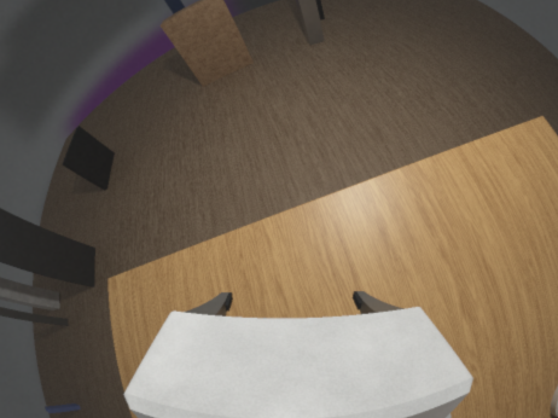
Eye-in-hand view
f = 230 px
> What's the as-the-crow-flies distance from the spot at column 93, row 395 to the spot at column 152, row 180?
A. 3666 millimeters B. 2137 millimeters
B.
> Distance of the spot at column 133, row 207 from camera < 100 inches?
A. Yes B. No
A.
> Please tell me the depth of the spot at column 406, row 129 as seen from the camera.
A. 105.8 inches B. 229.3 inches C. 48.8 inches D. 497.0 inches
C.
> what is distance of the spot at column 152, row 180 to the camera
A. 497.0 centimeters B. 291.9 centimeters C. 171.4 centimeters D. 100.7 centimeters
C.
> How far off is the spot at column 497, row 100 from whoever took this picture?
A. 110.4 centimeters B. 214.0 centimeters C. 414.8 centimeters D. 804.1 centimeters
A.
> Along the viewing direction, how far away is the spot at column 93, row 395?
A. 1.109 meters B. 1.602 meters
A.
